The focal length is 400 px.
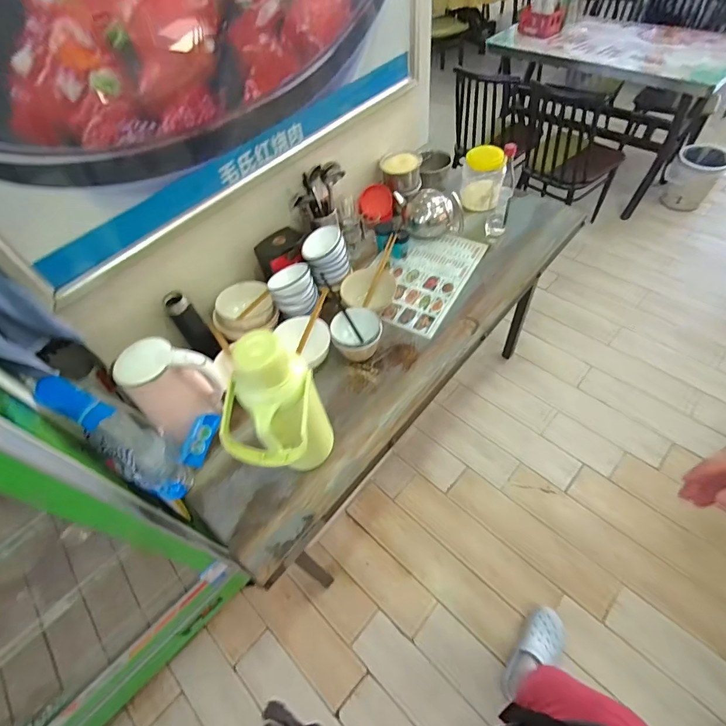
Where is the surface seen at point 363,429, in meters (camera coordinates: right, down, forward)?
(0.001, 0.158, 0.950)

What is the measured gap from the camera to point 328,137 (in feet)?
3.588

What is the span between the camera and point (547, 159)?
2.019 metres

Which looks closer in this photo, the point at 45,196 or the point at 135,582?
the point at 45,196

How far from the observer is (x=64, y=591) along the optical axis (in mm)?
967

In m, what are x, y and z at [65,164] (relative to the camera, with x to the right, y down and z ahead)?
(-0.511, -0.341, 0.686)

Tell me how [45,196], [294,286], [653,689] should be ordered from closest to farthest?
1. [45,196]
2. [294,286]
3. [653,689]

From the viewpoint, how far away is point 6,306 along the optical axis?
0.715 meters

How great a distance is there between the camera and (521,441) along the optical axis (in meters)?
1.731

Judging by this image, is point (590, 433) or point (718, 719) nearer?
point (718, 719)

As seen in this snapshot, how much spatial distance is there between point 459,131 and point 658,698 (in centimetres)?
248.2

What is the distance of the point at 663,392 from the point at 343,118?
1750 millimetres

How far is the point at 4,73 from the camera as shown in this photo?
571mm

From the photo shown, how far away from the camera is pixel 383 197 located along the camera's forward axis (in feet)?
4.396

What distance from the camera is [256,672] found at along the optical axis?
4.308 ft

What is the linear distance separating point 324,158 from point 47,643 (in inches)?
70.22

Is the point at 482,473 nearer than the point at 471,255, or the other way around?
the point at 471,255

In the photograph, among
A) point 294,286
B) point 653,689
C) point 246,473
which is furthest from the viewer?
point 653,689

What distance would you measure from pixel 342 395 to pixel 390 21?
96.7 centimetres

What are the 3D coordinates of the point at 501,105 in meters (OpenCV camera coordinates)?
(0.688, -1.281, 1.983)

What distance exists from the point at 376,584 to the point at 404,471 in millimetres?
439

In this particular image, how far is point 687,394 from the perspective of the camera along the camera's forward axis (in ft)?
5.660

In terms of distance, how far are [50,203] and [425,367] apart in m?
0.840
